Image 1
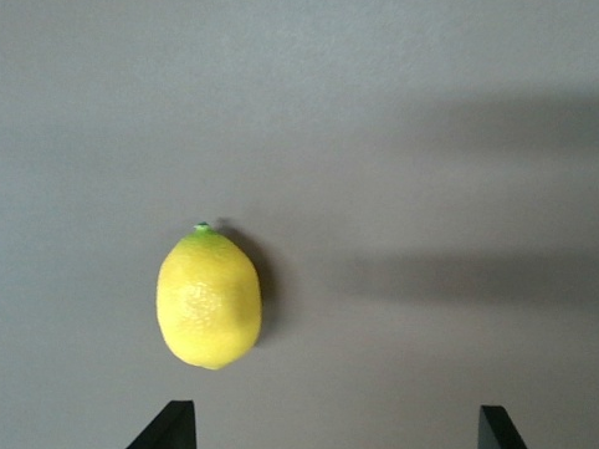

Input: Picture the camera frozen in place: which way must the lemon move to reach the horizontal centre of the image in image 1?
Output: Right.
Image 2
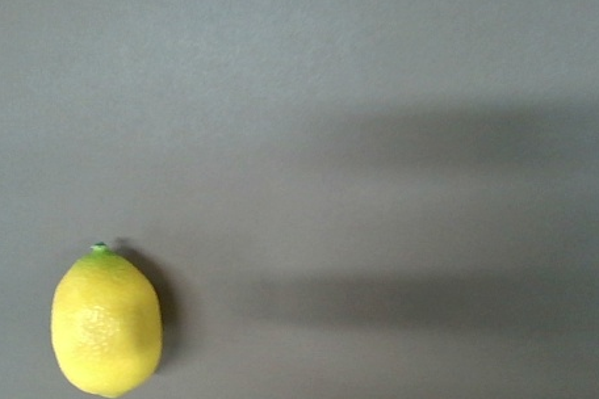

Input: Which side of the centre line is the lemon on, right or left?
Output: Left.
